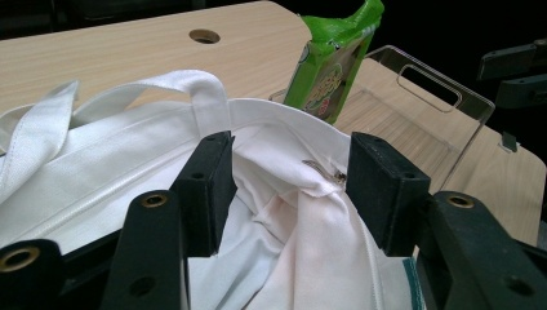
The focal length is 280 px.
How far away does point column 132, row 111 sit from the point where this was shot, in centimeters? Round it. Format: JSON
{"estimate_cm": 19}
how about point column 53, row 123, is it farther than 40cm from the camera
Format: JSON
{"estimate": false}
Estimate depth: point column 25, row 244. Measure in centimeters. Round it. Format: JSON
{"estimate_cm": 6}
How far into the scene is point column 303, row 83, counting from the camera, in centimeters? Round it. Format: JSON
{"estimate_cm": 22}
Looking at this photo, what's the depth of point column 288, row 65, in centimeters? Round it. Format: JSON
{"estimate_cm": 45}
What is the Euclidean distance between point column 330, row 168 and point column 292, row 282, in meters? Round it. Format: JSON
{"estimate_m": 0.09}
